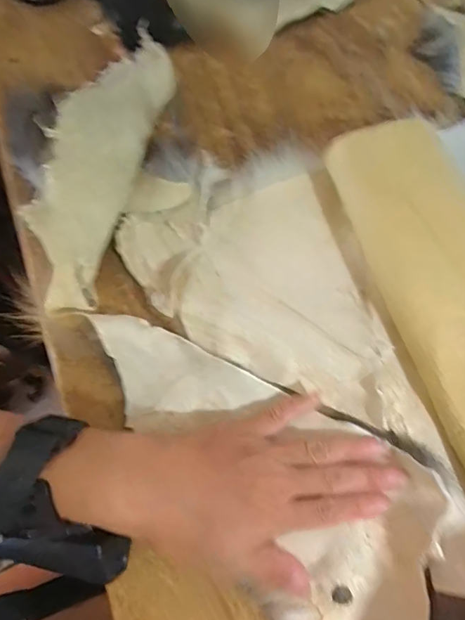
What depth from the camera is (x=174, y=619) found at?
0.247 meters

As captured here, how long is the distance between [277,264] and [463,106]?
0.221 metres

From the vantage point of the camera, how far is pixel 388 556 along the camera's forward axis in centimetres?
23.3

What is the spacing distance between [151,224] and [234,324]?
0.110 metres

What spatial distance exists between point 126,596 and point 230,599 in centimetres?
6.3

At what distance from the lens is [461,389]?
0.251m

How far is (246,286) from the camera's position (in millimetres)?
327

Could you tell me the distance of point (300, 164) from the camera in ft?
1.165

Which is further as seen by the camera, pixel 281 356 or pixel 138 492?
pixel 281 356

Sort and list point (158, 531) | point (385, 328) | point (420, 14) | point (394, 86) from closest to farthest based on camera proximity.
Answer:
1. point (158, 531)
2. point (385, 328)
3. point (394, 86)
4. point (420, 14)

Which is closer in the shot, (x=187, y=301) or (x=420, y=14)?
(x=187, y=301)

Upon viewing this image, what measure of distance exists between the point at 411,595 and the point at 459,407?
112 millimetres

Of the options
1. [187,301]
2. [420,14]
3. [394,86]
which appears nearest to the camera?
[187,301]

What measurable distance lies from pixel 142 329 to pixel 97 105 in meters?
0.190

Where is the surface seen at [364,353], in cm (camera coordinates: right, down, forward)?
(9.1, 3.1, 28.6)

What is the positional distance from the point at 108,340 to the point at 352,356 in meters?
0.163

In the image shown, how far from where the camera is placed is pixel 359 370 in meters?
0.282

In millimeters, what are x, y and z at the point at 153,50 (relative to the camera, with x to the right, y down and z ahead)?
(-64, -221, 420)

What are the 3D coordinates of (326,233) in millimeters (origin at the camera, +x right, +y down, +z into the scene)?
(74, -56, 333)

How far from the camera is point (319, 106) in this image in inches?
16.13

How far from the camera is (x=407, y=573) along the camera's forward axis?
0.735 ft

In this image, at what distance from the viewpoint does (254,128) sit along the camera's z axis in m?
0.411

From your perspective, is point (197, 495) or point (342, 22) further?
point (342, 22)
